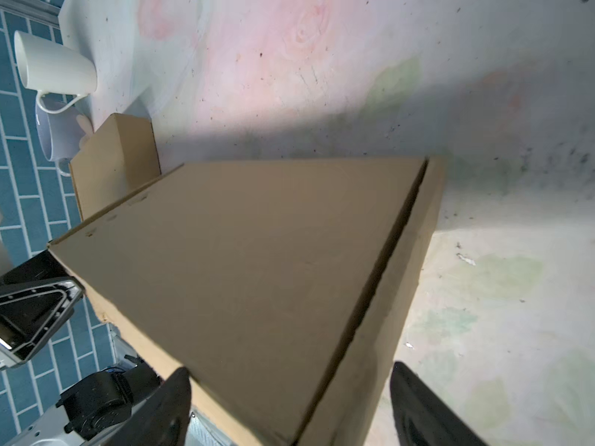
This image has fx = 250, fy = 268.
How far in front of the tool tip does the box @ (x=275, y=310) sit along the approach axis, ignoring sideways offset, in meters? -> 0.017 meters
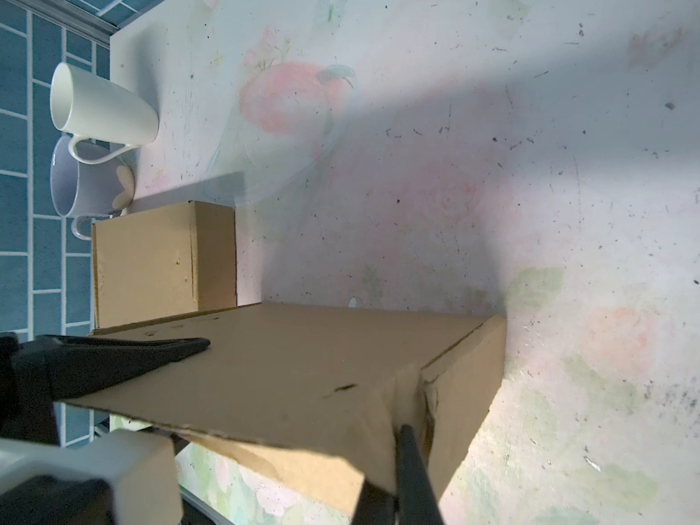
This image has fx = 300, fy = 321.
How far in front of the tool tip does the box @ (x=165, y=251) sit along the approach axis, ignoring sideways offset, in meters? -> 0.293 meters
